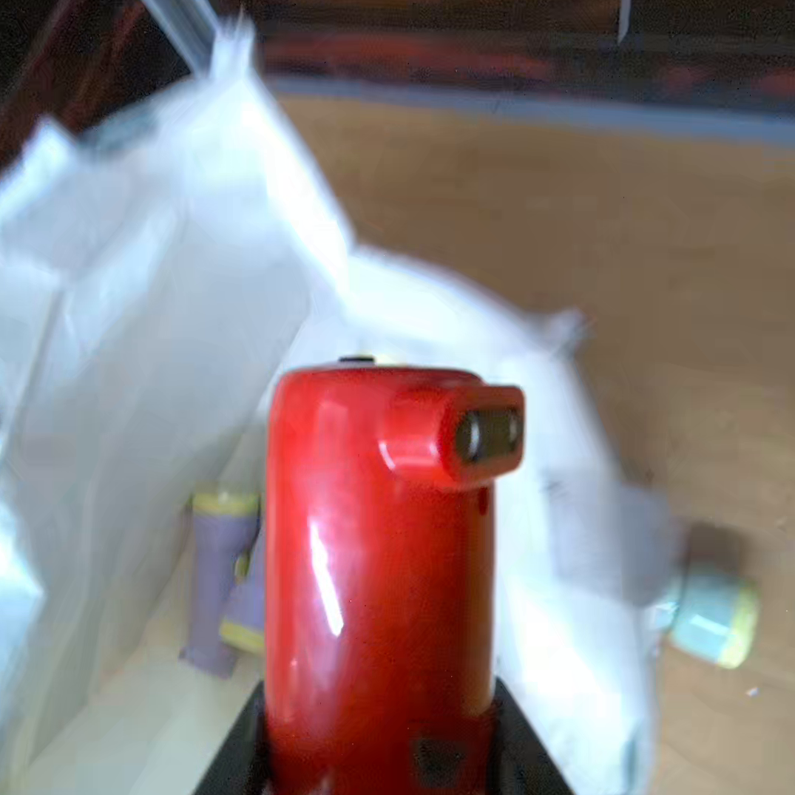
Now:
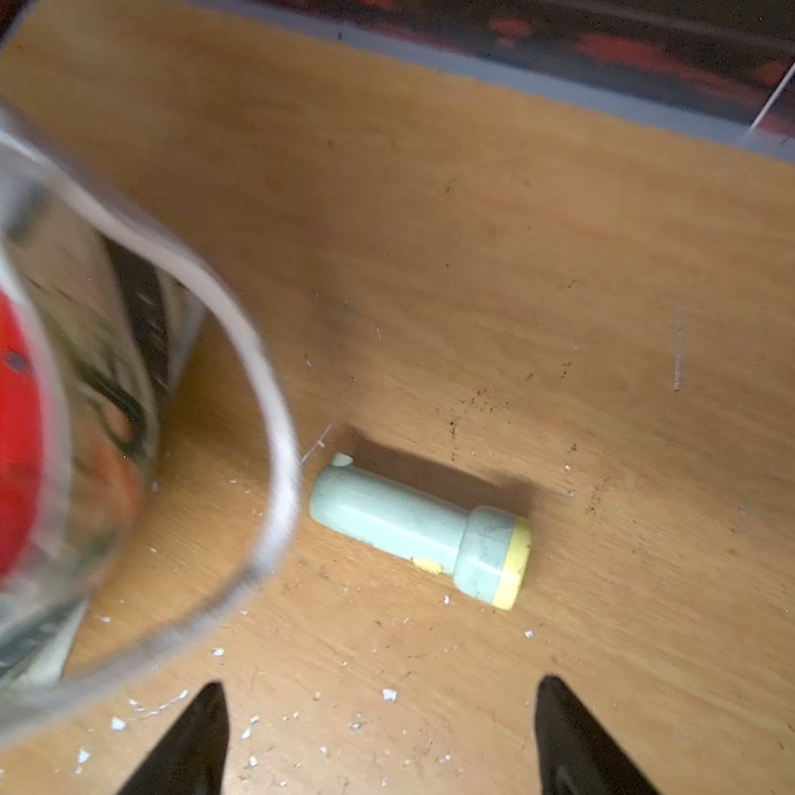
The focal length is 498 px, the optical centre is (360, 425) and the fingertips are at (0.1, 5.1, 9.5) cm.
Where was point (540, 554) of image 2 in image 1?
[766, 614]
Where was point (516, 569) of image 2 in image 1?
[744, 630]
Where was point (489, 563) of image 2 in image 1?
[714, 621]
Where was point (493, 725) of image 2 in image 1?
[716, 779]
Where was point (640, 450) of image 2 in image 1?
out of view
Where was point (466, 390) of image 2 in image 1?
[660, 443]
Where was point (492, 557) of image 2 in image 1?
[717, 616]
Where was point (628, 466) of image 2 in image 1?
out of view
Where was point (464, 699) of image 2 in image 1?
[683, 752]
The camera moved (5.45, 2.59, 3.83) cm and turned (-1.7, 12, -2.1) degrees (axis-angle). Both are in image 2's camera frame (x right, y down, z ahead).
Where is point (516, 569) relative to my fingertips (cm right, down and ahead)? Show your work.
Match in image 1: (744, 630)
Lens distortion: small
With the camera's turn undone = (744, 630) rotated by (1.7, -12, 2.1) degrees = (590, 600)
Parallax in x = 590 - 516 = 74 px
Pixels from centre = 590 - 360 = 230 px
Depth = (focal length · move right - pixels from centre · move ahead) / parallax = (498 · 5.45 - 230 · 3.83) / 74 = (2714.1 - 880.9) / 74 = 1833.2 / 74 = 24.8 cm
Right of the camera ≈ 7.7 cm
Down from the camera ≈ 6.7 cm
From the fingertips = (right, down, depth) - fingertips = (7.7, 6.7, 24.8) - (0.1, 5.1, 9.5) = (7.6, 1.6, 15.3) cm
Would closing now pinch that exact spot? no
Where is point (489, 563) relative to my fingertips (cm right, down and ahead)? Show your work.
Match in image 1: (714, 621)
Lens distortion: small
With the camera's turn undone = (714, 621) rotated by (1.7, -12, 2.1) degrees = (567, 593)
Parallax in x = 567 - 489 = 78 px
Pixels from centre = 567 - 360 = 207 px
Depth = (focal length · move right - pixels from centre · move ahead) / parallax = (498 · 5.45 - 207 · 3.83) / 78 = (2714.1 - 792.81) / 78 = 1921.29 / 78 = 24.6 cm
Right of the camera ≈ 6.4 cm
Down from the camera ≈ 6.3 cm
From the fingertips = (right, down, depth) - fingertips = (6.4, 6.3, 24.6) - (0.1, 5.1, 9.5) = (6.3, 1.2, 15.1) cm
Would closing now pinch that exact spot? no
